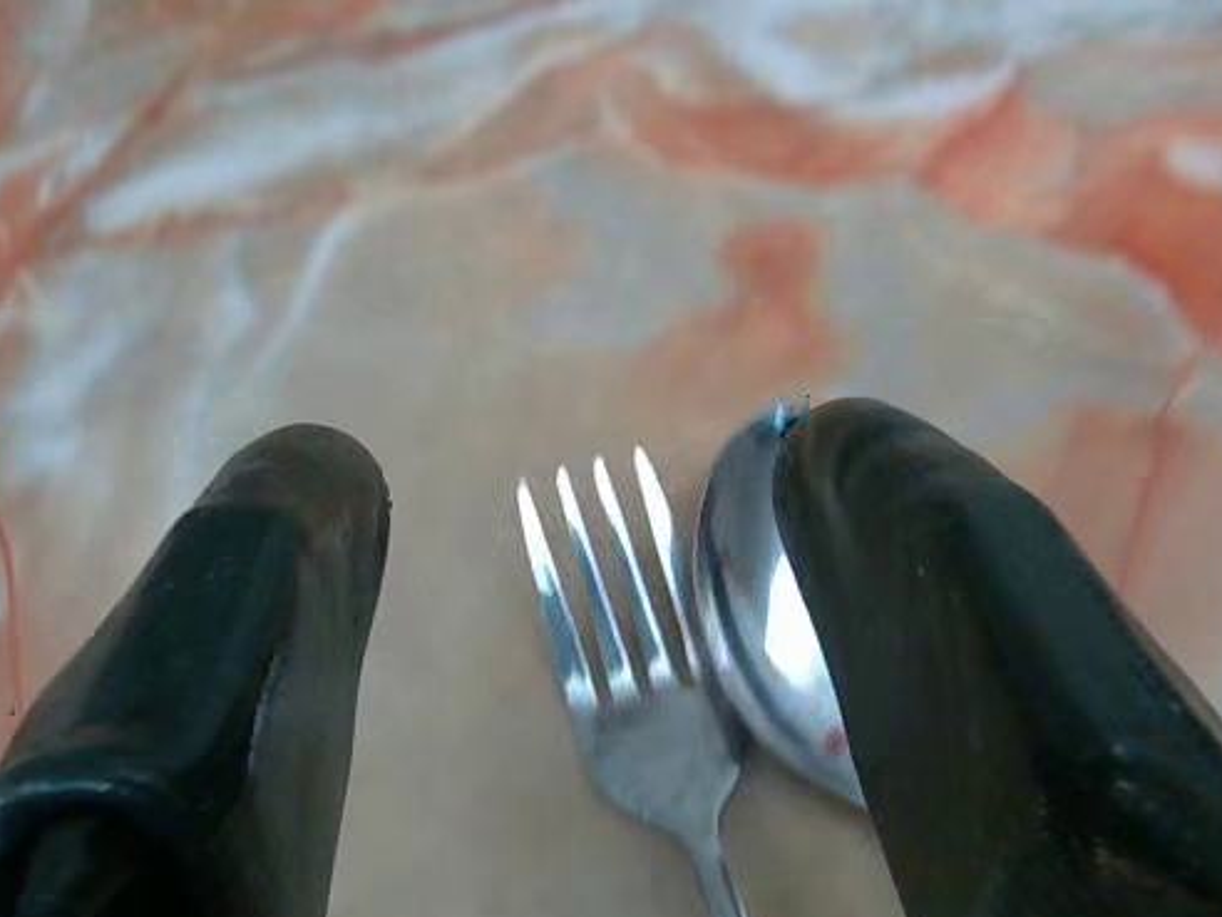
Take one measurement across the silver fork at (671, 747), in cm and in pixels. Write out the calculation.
True size ≈ 2.1 cm
Edge pixels: (592, 772), (734, 728)
Size in pixels = sqrt((734 - 592)^2 + (772 - 728)^2) = 149 px
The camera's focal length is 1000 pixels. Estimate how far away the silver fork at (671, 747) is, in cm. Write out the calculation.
Distance = focal length * true size / size in pixels = 1000 * 2.1 / 149 = 14.1 cm
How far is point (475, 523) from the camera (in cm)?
16.4
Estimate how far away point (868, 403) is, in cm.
10.2
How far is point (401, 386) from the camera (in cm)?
18.3
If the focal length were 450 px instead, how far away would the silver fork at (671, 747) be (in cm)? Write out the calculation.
Distance = focal length * true size / size in pixels = 450 * 2.1 / 149 = 6.3 cm
